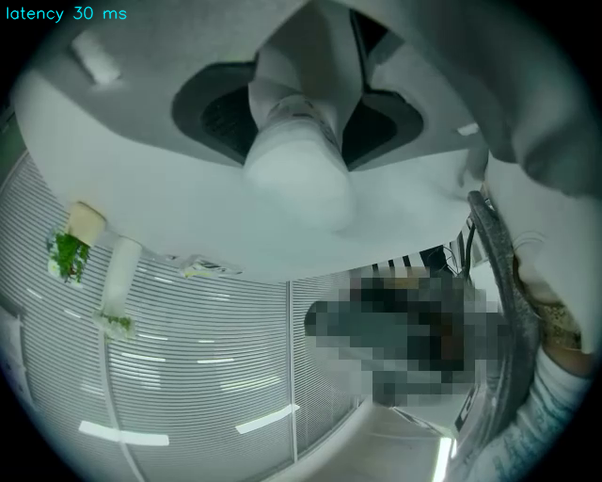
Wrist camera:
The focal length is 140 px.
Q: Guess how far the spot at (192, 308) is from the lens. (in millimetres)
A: 600 mm
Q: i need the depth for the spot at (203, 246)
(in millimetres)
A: 338 mm
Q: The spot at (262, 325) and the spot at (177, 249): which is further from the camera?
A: the spot at (262, 325)
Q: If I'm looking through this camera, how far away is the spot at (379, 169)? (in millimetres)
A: 149 mm
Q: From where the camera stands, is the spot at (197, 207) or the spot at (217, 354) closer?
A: the spot at (197, 207)
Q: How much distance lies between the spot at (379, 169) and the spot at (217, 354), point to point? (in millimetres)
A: 1002 mm
